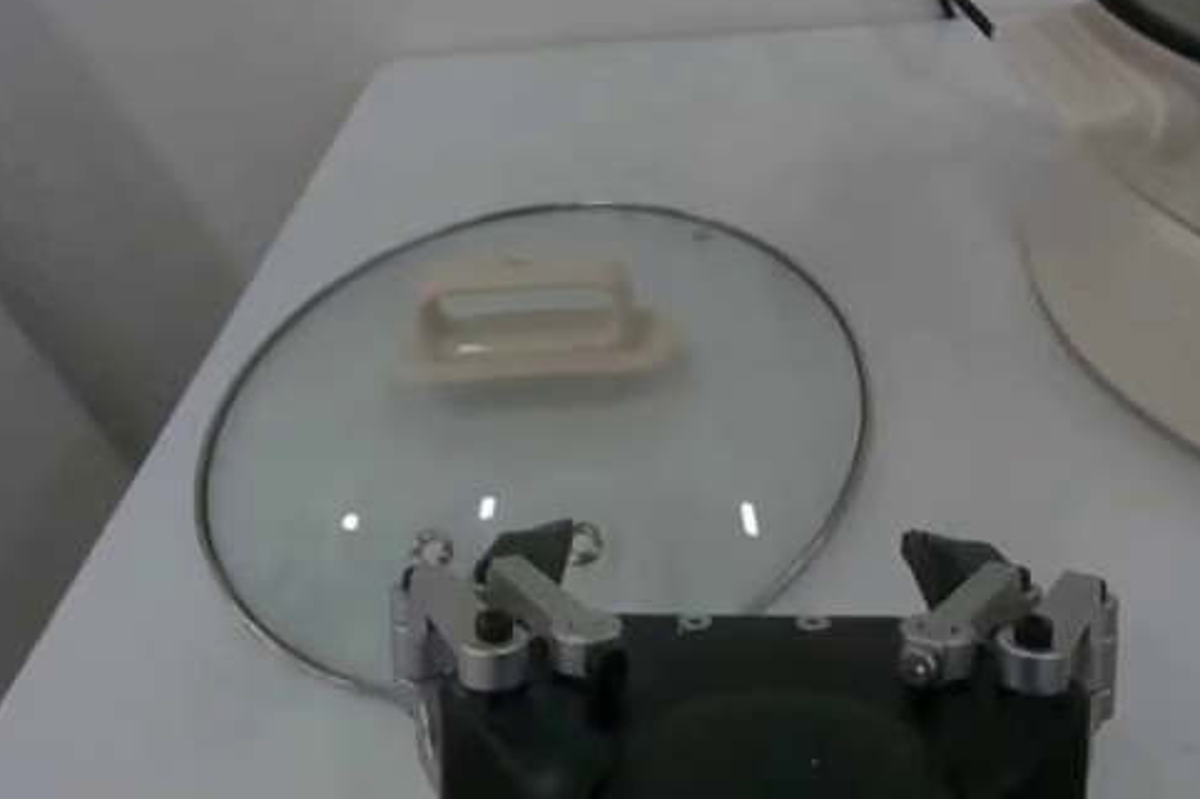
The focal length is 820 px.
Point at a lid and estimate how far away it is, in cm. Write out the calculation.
Location: (583, 364)
Edges: (196, 503), (859, 361)
Apparent span = sqrt((859 - 196)^2 + (503 - 361)^2) = 678 px
Actual span: about 26.9 cm
Depth = focal length * actual span / apparent span = 820 * 26.9 / 678 = 32.5 cm
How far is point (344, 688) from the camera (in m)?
0.258
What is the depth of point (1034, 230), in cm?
39.2
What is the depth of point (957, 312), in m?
0.378
